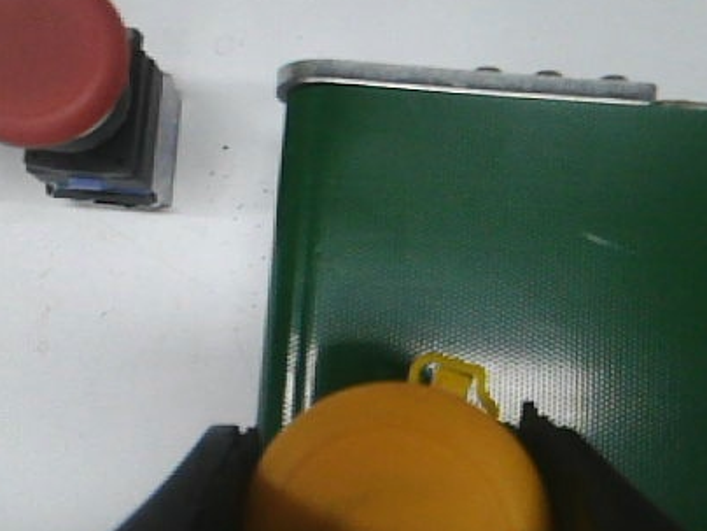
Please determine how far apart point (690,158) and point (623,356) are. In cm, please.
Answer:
4.5 cm
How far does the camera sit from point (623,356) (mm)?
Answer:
178 mm
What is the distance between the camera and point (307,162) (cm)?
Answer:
18.4 cm
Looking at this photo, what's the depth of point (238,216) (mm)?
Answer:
251 mm
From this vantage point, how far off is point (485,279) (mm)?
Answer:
180 mm
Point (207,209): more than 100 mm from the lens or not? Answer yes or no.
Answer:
yes
